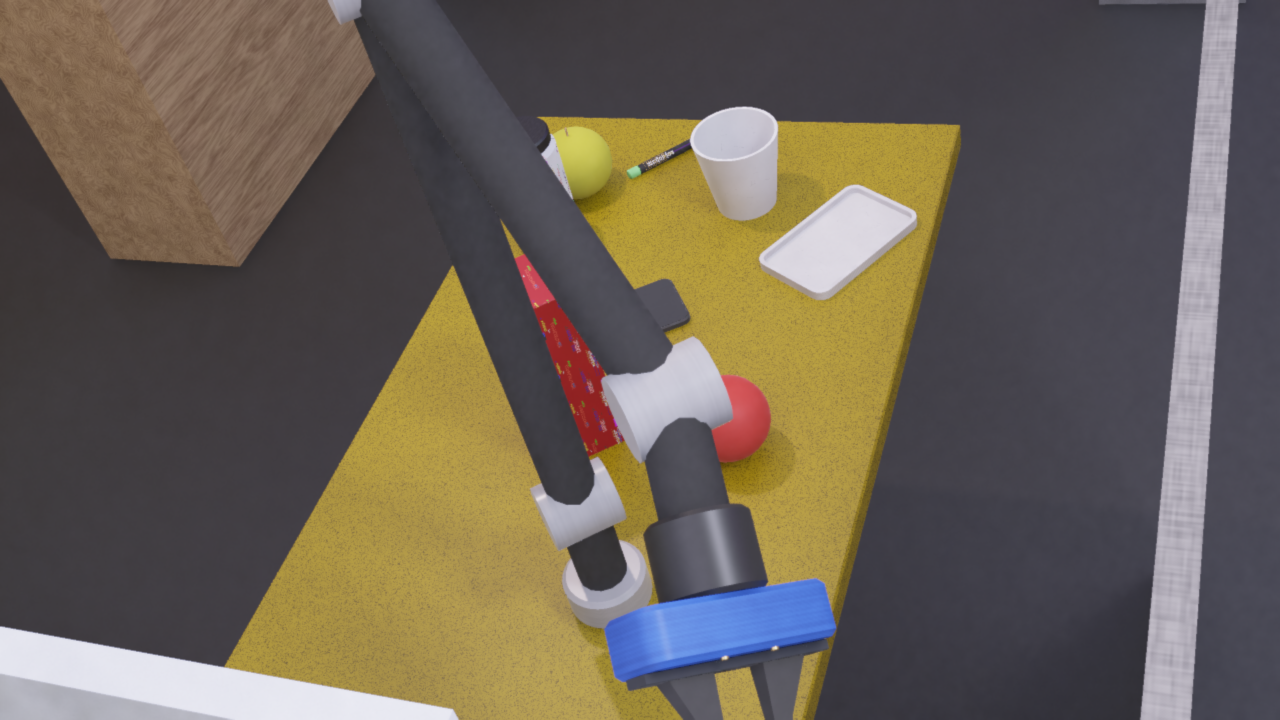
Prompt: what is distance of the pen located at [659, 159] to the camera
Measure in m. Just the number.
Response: 1.61

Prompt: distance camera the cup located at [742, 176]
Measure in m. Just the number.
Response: 1.47

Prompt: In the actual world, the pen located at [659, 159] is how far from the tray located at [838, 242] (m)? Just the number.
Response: 0.26

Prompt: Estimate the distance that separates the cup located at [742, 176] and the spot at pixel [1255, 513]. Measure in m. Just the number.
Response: 1.03

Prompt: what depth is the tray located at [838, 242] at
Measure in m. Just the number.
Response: 1.46

